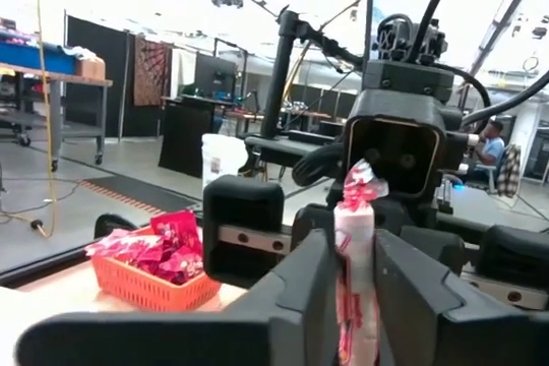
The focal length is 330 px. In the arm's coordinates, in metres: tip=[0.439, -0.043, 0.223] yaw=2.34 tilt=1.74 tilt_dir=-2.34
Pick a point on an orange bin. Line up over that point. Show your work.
Orange bin: at (132, 285)
Where the gripper would land: (350, 243)
Error right in the picture ~ -0.194 m
Error up in the picture ~ 0.255 m, after correcting for the viewing angle (in raw pixels, the point is below the landing spot)
Picture right, in the arm's axes = (cos(yaw), sin(yaw)) = (cos(2.34), sin(2.34)) = (-0.696, 0.718)
Picture up, in the arm's axes = (-sin(yaw), cos(yaw)) = (-0.718, -0.696)
Move = error right * picture right + error up * picture up = -0.194 * (-0.696, 0.718) + 0.255 * (-0.718, -0.696) = (-0.048, -0.317) m
Target = tip + move = (0.439, -0.043) + (-0.048, -0.317) = (0.391, -0.360) m
Length of the move = sqrt((-0.048)**2 + (-0.317)**2) = 0.321 m
Lined up already (within 0.02 m)? 0.321 >= 0.02, so no
